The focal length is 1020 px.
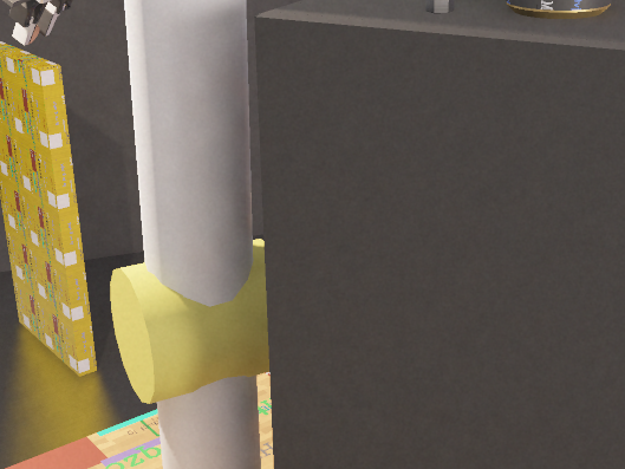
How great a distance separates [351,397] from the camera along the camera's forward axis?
1.924 ft

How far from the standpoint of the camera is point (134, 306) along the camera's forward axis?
2.236 ft

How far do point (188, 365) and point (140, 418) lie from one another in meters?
0.318

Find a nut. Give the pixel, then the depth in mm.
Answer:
(440,4), 528 mm

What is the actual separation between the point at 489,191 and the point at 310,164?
10.1cm

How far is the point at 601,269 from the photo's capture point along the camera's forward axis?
1.579ft

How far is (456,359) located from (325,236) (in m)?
0.097

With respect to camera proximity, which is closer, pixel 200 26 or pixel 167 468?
pixel 200 26

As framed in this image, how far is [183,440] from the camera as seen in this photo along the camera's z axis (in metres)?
0.726

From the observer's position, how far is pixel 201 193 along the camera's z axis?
0.646 meters

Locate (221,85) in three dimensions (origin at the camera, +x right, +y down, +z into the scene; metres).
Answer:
(-0.056, -0.091, 0.624)

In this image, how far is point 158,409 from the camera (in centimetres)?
74.1

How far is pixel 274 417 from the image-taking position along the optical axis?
623mm

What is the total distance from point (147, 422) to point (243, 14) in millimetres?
475

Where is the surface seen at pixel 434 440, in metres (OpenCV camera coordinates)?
(0.068, 0.115, 0.567)

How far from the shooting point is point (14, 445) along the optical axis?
93.43 inches
